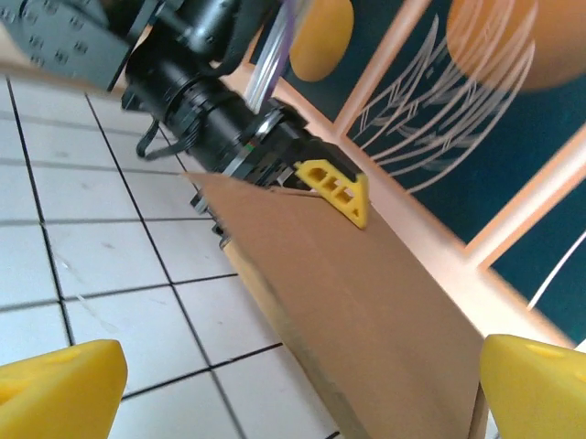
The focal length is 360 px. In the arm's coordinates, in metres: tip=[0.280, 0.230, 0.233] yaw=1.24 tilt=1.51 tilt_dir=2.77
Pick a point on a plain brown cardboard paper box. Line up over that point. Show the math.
Plain brown cardboard paper box: pixel (383, 345)
Spot straight below the gripper: below the image
Offset right in the image ≈ 0.059 m
Offset up in the image ≈ 0.050 m
Image right, in the arm's axes = (cos(yaw), sin(yaw)) = (cos(1.24), sin(1.24)) = (0.325, 0.946)
Image up, in the arm's axes = (-sin(yaw), cos(yaw)) = (-0.946, 0.325)
Move = offset right × image right + offset up × image up = 0.059 × (0.325, 0.946) + 0.050 × (-0.946, 0.325) = (-0.028, 0.072) m
New position = tip + move = (0.280, 0.230) + (-0.028, 0.072) = (0.252, 0.302) m
Distance to move = √((-0.028)² + 0.072²) = 0.077 m
Lined up before the move (within 0.02 m)? 0.077 ≥ 0.02, so no
